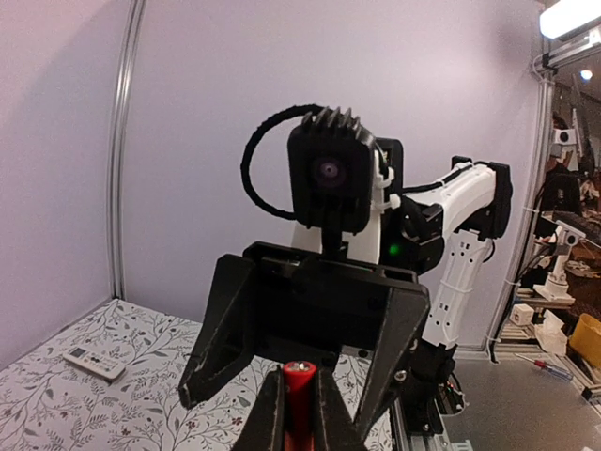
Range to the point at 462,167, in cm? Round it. 41 cm
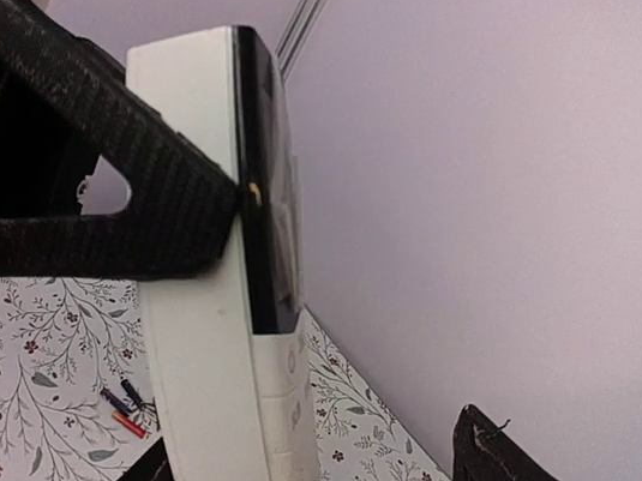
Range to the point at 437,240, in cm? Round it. 55 cm
